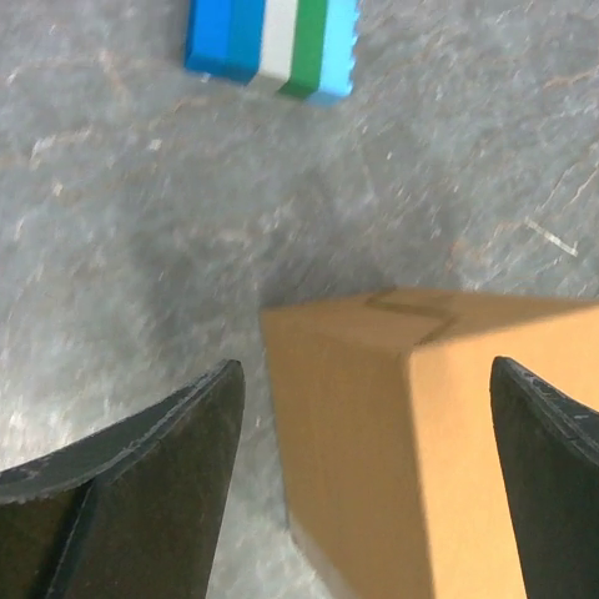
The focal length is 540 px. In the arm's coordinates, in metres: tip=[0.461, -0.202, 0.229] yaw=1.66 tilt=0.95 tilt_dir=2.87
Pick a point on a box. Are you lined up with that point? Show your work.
Box: at (379, 356)
Going straight down, the gripper lands at: (213, 325)
Offset right in the picture ≈ 0.030 m
Offset up in the picture ≈ -0.004 m
Picture right, in the arm's axes = (cos(yaw), sin(yaw)) = (cos(1.66), sin(1.66)) = (-0.089, 0.996)
Picture up, in the arm's axes = (-sin(yaw), cos(yaw)) = (-0.996, -0.089)
Move = offset right · picture right + offset up · picture up = 0.030 · (-0.089, 0.996) + (-0.004) · (-0.996, -0.089) = (0.001, 0.030) m
Goal = tip + move = (0.461, -0.202) + (0.001, 0.030) = (0.462, -0.172) m
Distance to move = √(0.001² + 0.030²) = 0.030 m
Lined up (within 0.02 m)? 0.030 ≥ 0.02, so no
